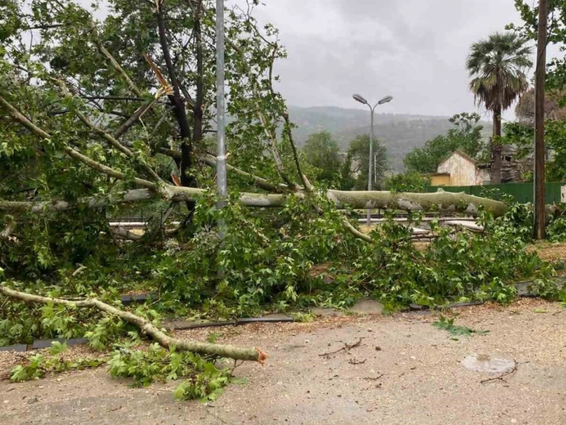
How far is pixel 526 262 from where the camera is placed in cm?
678

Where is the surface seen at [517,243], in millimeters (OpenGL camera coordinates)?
(3151, -412, -6933)

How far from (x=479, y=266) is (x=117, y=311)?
4161 millimetres

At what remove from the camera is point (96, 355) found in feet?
14.5

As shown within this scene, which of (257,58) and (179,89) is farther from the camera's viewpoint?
(179,89)

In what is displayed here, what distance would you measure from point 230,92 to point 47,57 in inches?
165

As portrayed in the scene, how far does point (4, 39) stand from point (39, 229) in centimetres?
413

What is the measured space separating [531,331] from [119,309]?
3708mm

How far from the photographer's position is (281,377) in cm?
375

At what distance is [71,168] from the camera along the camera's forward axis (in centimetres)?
684

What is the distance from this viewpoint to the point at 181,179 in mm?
9713

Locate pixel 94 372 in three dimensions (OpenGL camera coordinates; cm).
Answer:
(-140, -119, -404)

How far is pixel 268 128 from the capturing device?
7782mm

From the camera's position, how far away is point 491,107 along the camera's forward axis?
2871 centimetres

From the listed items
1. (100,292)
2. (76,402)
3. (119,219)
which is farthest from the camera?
(119,219)

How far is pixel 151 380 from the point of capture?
3712 mm

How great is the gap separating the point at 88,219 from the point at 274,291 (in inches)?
118

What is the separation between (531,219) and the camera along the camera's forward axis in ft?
34.4

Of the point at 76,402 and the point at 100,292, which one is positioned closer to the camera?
the point at 76,402

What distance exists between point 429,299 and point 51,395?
3683 mm

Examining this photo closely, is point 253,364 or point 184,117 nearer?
point 253,364

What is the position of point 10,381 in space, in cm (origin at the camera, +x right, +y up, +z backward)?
(-193, -120, -390)

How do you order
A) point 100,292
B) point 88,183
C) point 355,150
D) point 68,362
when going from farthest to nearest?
point 355,150 > point 88,183 > point 100,292 > point 68,362
